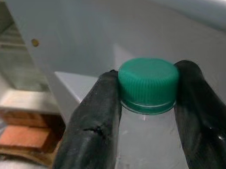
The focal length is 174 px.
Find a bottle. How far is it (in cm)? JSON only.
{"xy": [148, 103], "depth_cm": 7.8}
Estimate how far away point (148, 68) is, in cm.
8.3
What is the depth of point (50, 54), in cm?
30.6
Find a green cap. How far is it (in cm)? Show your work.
Location: (148, 79)
Opposite edges: (120, 86), (177, 86)
Size in pixels = 177 − 120 = 57 px
True size ≈ 2.6 cm
Distance from the camera = focal length × true size / size in pixels = 174 × 2.6 / 57 = 7.9 cm
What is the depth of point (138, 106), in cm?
7.8
